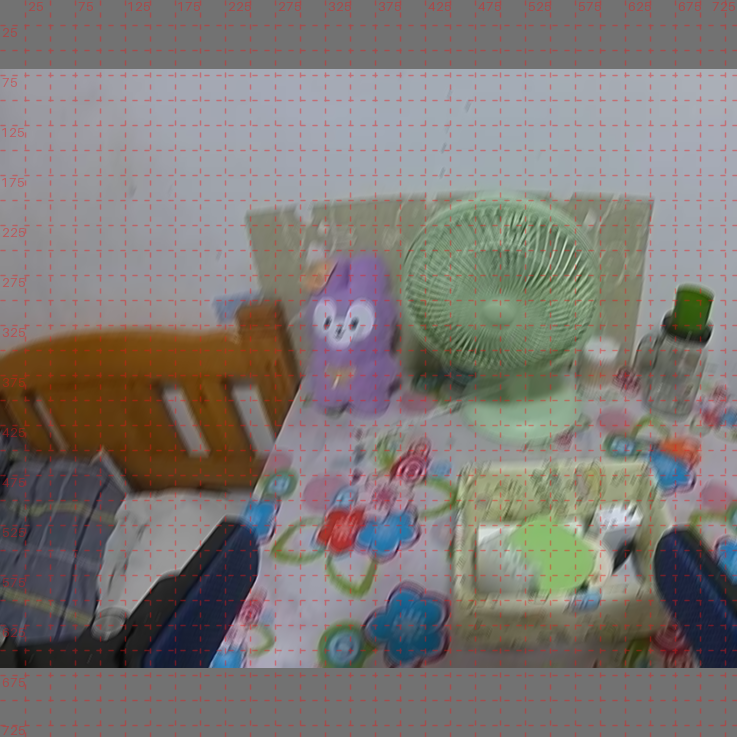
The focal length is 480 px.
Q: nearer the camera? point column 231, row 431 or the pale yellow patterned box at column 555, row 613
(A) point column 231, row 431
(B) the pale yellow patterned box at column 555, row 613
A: (B)
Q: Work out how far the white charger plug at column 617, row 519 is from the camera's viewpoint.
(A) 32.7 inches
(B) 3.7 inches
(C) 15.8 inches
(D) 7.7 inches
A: (C)
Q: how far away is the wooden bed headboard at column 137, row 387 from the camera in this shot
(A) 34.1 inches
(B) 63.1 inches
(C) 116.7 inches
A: (A)
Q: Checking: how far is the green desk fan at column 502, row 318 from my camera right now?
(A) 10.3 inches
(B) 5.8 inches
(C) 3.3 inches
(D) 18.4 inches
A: (D)
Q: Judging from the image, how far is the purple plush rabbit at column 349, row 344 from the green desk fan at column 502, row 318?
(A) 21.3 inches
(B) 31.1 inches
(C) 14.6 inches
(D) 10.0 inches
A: (D)
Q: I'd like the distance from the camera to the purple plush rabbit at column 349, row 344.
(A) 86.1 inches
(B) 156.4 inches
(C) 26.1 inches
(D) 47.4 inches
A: (C)
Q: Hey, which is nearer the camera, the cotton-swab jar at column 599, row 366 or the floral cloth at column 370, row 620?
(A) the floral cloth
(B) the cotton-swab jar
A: (A)
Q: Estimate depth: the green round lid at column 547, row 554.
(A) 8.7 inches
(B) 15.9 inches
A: (B)
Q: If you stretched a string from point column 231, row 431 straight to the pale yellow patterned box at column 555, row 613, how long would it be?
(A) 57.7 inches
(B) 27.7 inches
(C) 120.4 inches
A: (B)
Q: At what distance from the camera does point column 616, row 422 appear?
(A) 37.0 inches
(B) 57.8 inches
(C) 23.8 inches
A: (C)
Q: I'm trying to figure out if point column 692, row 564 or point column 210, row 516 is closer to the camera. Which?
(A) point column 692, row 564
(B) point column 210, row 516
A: (A)
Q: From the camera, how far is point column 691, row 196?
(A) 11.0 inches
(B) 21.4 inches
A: (B)
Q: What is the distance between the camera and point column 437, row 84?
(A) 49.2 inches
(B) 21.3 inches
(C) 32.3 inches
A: (B)
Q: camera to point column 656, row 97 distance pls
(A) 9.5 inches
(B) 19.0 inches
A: (B)
